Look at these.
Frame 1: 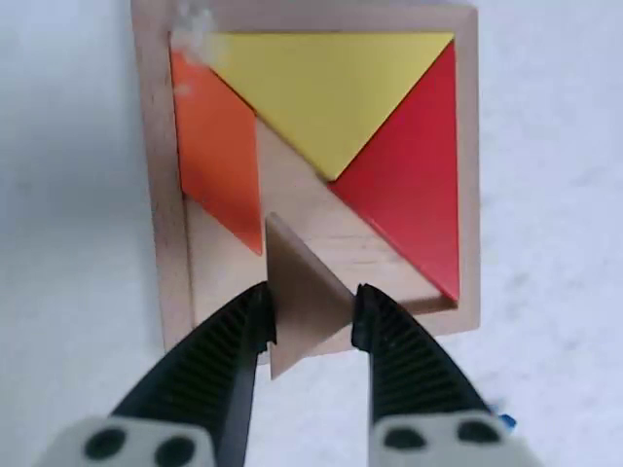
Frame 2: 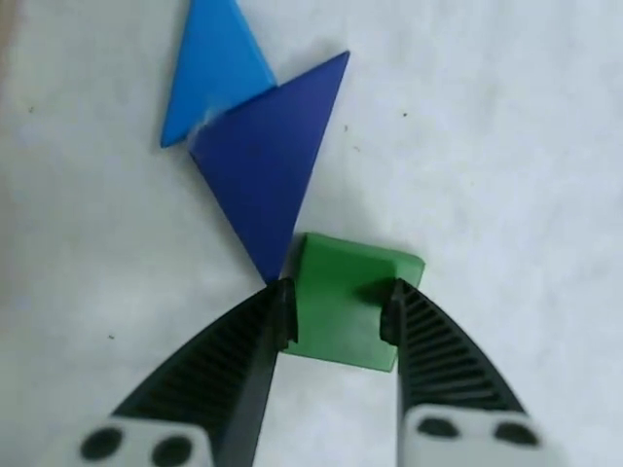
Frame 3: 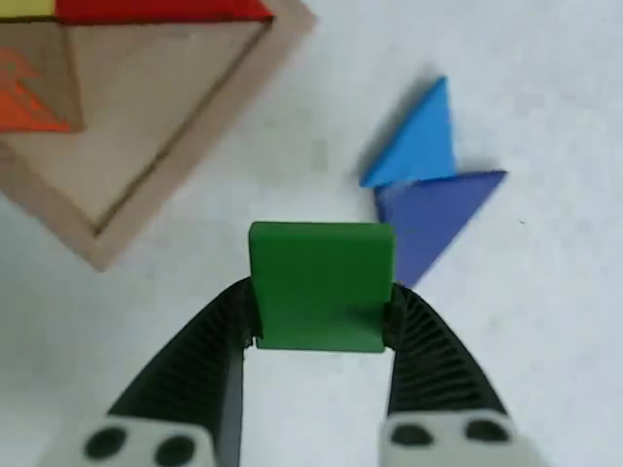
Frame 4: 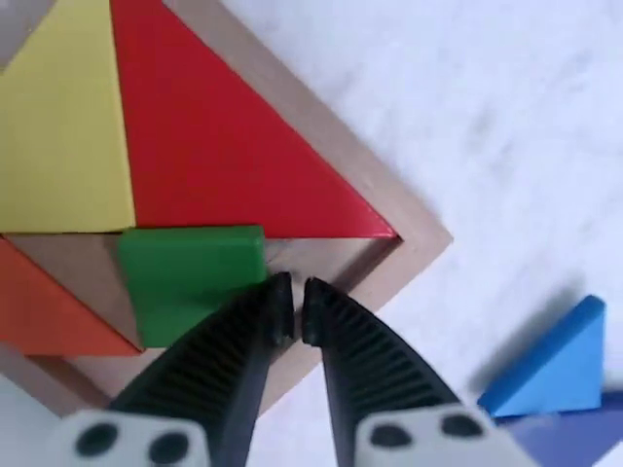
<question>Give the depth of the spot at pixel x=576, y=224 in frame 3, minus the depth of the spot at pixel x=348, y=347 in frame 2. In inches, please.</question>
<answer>1.5 inches</answer>
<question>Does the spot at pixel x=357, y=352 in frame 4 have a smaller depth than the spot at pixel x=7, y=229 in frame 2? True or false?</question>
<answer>true</answer>
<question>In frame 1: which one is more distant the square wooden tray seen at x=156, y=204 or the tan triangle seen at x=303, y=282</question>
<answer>the square wooden tray</answer>
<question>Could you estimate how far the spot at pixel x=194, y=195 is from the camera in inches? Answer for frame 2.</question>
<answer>around 4.9 inches</answer>
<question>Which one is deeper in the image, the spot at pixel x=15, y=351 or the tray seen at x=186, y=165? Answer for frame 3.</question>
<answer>the spot at pixel x=15, y=351</answer>
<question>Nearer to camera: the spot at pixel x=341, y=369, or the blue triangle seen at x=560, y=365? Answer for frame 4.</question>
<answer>the spot at pixel x=341, y=369</answer>
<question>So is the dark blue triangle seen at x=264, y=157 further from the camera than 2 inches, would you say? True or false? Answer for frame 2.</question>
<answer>true</answer>
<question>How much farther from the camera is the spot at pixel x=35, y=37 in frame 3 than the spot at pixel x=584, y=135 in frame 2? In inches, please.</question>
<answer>0.9 inches</answer>
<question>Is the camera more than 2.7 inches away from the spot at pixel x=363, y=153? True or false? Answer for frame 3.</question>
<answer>true</answer>
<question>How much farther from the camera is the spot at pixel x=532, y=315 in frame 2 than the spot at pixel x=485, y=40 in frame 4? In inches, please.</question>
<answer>0.9 inches</answer>
